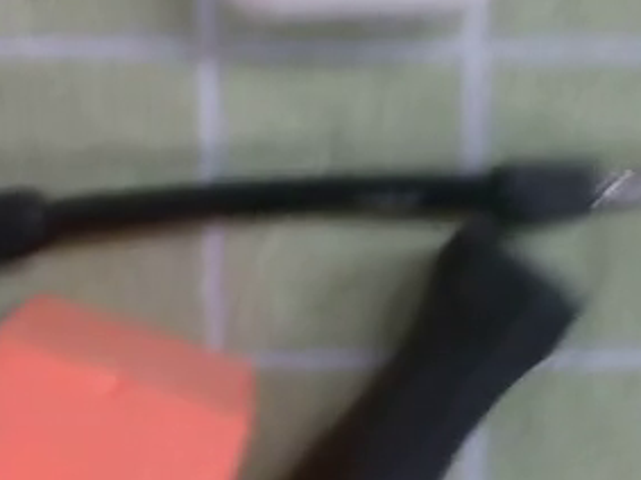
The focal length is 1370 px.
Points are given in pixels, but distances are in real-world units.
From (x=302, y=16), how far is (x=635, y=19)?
4.9 cm

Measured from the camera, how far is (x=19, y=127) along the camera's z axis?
204mm

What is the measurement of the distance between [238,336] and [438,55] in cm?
5.1

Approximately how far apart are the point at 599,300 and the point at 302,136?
0.051 m

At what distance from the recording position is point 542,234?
209 millimetres

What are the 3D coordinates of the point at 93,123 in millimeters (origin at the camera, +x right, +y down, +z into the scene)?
(-33, -17, 205)

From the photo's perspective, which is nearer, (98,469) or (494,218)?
(98,469)

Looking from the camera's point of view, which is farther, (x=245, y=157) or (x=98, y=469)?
(x=245, y=157)

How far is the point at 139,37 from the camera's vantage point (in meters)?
0.204

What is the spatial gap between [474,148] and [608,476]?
0.055 m

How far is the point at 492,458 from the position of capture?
212mm

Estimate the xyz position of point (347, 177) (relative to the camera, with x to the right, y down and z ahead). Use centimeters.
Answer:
(0.4, -0.9, 20.4)

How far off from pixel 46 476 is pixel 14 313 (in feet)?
0.083

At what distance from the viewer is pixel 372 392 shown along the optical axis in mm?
199

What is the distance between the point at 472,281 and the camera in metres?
0.194

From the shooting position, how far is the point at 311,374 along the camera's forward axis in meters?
0.209

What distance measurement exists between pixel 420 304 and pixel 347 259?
13 millimetres

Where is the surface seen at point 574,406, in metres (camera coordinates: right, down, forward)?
(0.039, 0.026, 0.212)

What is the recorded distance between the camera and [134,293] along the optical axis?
0.207 metres

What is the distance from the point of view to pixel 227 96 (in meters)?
0.205
